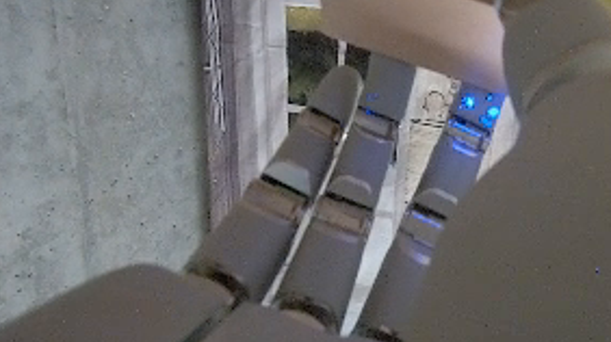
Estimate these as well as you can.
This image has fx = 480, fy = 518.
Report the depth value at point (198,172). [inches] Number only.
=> 33.9
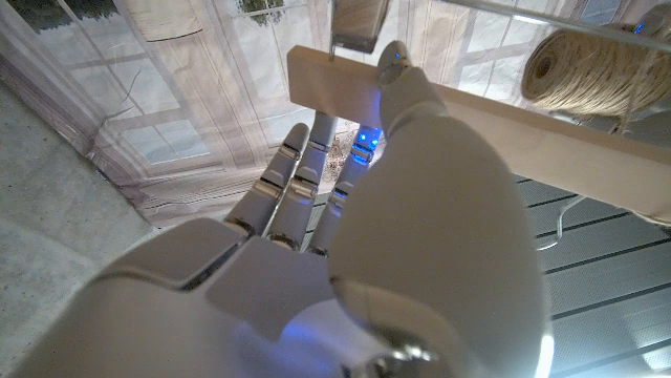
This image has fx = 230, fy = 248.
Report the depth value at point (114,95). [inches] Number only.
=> 20.9
